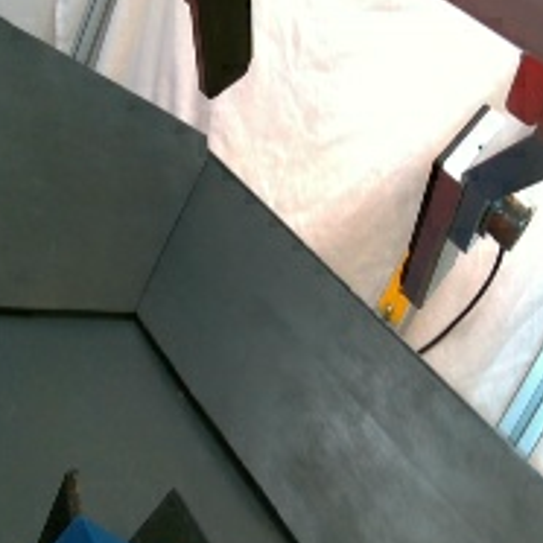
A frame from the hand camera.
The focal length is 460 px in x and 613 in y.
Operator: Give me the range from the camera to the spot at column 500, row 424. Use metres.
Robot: Depth: 0.510 m.
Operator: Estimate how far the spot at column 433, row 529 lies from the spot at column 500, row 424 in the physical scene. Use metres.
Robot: Estimated: 0.156 m.
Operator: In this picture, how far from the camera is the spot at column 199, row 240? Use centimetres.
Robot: That's 58.3 cm.
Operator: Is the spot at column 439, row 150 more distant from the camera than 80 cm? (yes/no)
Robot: No.
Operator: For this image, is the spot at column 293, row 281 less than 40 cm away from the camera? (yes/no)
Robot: No.
